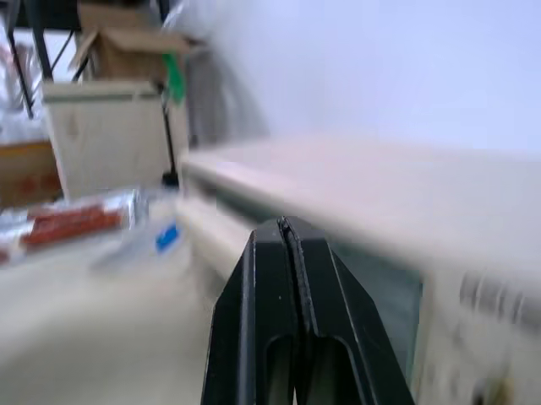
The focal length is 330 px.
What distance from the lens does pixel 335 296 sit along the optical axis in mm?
63

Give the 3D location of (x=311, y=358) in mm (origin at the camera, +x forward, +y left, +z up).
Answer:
(61, -8, -29)

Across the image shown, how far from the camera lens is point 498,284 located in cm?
11.3

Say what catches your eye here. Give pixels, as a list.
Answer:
- oven (380,203)

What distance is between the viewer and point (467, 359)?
0.414ft

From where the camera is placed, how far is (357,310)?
0.06 metres

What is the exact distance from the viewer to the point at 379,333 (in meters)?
0.06

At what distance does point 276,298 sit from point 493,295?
0.09 metres

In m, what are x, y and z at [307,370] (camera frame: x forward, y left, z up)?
(0.062, -0.008, -0.032)

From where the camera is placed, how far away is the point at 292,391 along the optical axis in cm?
6.2

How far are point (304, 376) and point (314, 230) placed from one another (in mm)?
33

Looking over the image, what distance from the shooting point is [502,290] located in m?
0.11

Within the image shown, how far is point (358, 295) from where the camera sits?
65 millimetres
